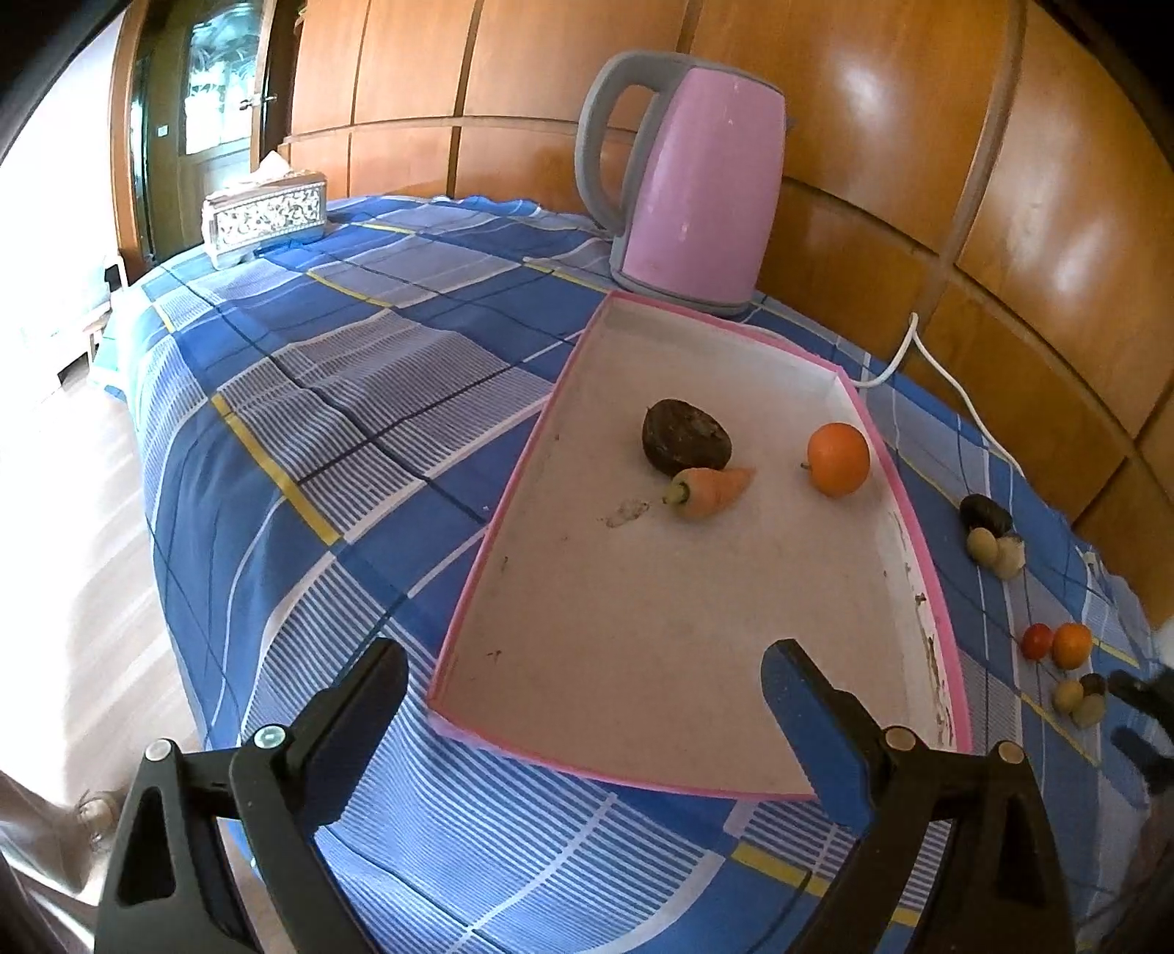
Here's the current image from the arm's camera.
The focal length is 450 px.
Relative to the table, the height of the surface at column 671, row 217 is 8.2 cm.
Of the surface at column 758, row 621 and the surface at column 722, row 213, the surface at column 758, row 621 is lower.
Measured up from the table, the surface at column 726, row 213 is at 10.1 cm.
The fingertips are 2.0 cm off the table.
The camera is 13.9 cm above the table.
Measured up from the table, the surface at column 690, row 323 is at 2.1 cm.
